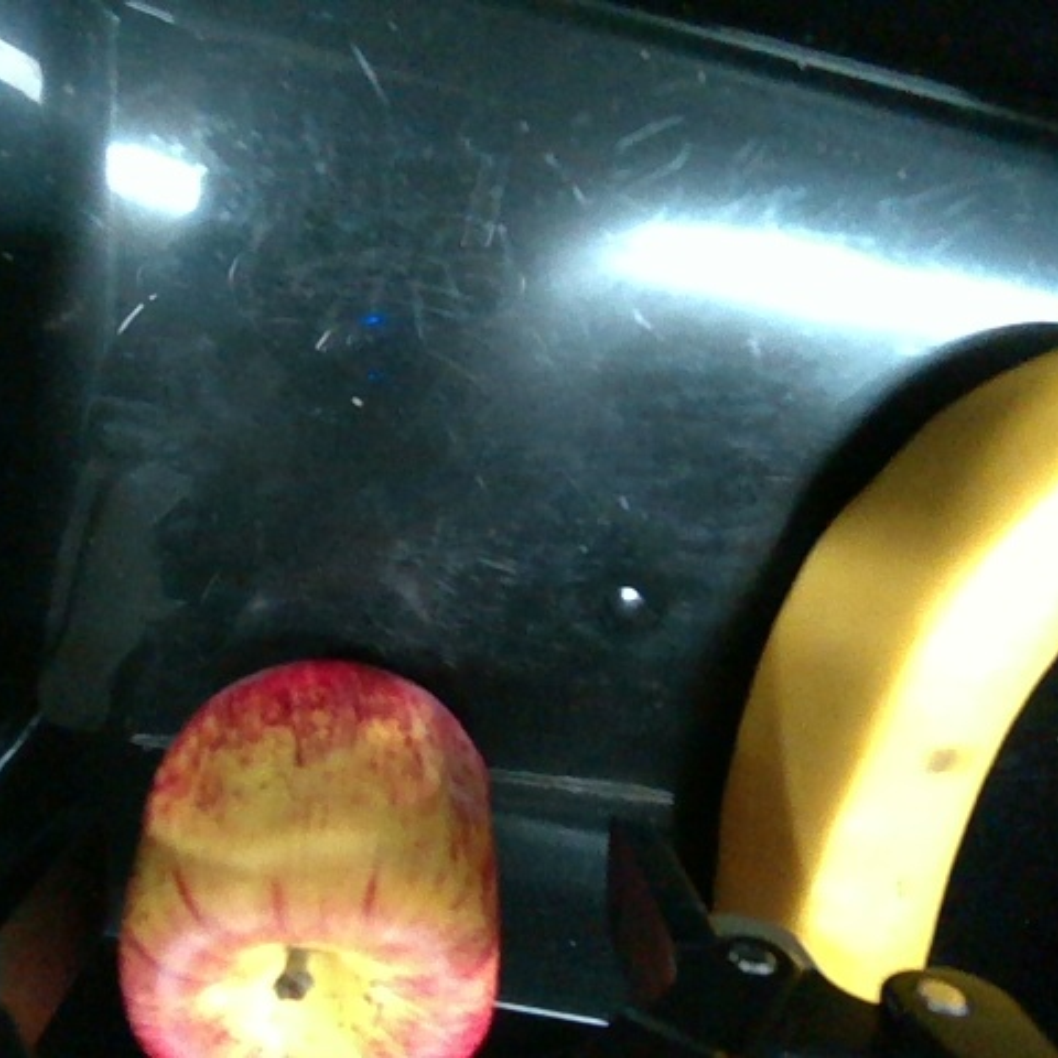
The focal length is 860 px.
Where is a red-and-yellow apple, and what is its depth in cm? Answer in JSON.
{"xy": [309, 862], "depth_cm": 12.5}
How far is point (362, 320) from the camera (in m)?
0.164
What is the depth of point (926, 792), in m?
0.150
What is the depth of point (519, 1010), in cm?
21.0
